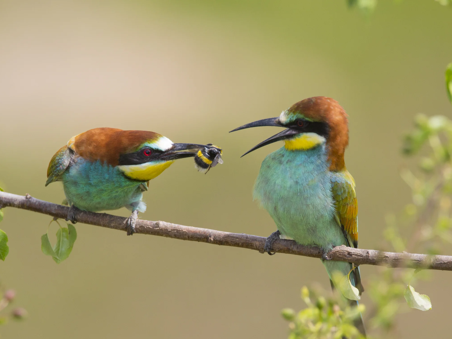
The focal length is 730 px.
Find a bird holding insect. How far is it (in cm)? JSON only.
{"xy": [119, 168], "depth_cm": 45.7}
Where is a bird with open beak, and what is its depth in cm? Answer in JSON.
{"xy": [311, 182], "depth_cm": 44.9}
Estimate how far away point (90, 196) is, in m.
0.47
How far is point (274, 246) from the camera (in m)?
0.43
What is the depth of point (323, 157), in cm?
44.8
